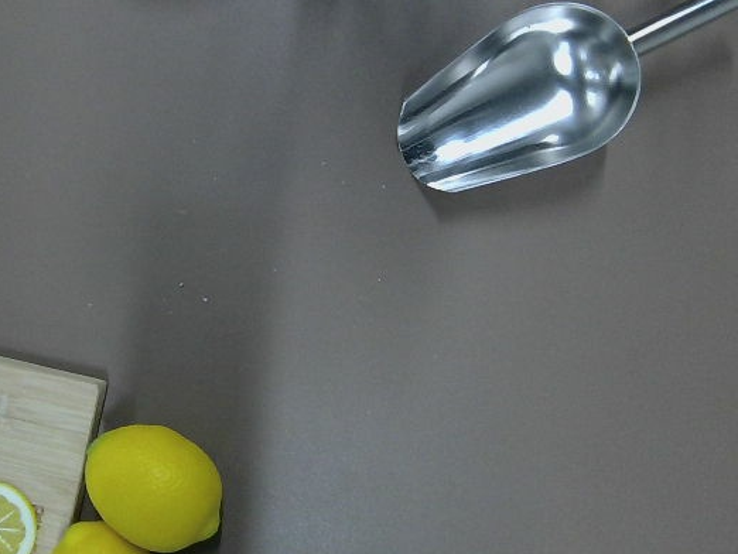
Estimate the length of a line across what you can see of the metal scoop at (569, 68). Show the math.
Physical size ≈ 9.3 cm
Edge pixels: (549, 5), (596, 147)
Size in the image = √((596 − 549)² + (147 − 5)²) = 150 px
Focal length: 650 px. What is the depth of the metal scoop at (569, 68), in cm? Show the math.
Distance from the camera = focal length × physical size / size in the image = 650 × 9.3 / 150 = 40.3 cm
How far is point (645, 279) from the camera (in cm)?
42.5
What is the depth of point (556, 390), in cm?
42.2
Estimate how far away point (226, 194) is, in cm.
44.7
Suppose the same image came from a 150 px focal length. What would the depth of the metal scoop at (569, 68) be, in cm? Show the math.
Distance from the camera = focal length × physical size / size in the image = 150 × 9.3 / 150 = 9.3 cm
